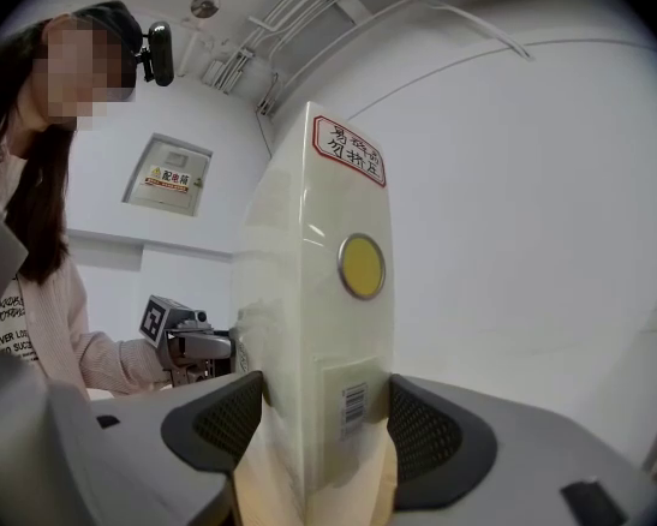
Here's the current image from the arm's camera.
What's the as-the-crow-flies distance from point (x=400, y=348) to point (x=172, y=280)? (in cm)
The direct distance between point (x=400, y=348) and point (x=172, y=280) works out to 110.4 cm.
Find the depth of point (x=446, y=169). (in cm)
In camera coordinates, point (x=446, y=169) has a depth of 51.1 cm.
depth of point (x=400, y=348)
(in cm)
The distance from the camera to point (x=400, y=348) is 52.3 cm.
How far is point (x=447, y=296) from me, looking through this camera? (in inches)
From where the picture was taken, point (x=447, y=296) is about 18.3 in away.
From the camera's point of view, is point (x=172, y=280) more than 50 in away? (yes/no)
No.
